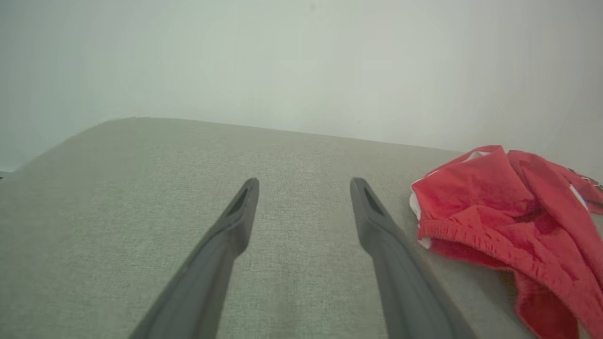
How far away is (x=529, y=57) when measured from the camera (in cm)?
60.9

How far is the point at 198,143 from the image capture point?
364 mm

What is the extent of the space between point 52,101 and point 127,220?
2.106 ft

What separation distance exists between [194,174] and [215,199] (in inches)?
2.30

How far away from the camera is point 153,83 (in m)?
0.566

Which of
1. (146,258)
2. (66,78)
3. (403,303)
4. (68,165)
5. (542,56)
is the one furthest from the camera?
(542,56)

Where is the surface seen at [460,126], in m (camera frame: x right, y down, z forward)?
(0.499, -0.164, 0.700)

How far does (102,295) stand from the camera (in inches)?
6.32

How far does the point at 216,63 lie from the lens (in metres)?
0.557

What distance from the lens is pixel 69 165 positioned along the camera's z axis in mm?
282

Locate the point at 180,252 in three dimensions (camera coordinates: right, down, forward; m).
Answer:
(-0.109, 0.066, 0.199)

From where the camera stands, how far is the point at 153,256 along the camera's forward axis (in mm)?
192

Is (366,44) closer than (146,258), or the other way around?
(146,258)

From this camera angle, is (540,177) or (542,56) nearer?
(540,177)

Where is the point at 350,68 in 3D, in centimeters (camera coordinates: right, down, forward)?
(12.6, -28.9, 58.9)

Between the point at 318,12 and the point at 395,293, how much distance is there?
0.625 metres

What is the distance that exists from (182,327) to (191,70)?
644 millimetres

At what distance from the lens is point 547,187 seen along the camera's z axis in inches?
10.66

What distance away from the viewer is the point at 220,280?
68 millimetres

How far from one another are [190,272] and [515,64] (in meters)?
0.920

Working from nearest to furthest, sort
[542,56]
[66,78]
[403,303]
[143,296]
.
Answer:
[403,303] → [143,296] → [66,78] → [542,56]

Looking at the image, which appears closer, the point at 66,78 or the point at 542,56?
the point at 66,78

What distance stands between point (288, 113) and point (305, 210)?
0.433 meters
